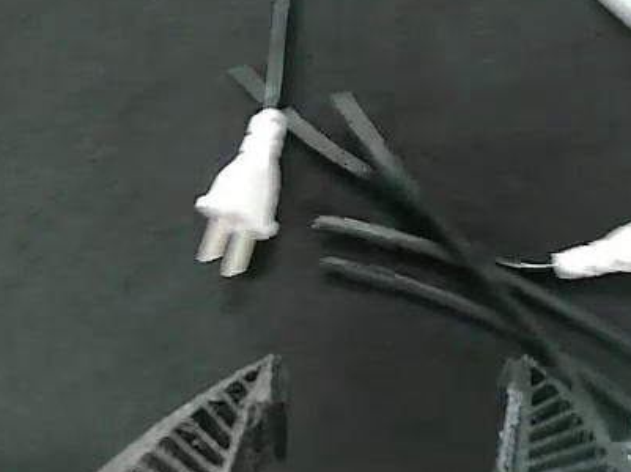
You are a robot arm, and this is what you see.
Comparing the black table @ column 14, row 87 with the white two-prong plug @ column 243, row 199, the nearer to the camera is the white two-prong plug.
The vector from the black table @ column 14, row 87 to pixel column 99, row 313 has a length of 9.1 cm.
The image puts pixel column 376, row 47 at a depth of 24.4 cm.
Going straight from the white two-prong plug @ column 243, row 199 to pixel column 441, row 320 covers 7.1 cm.
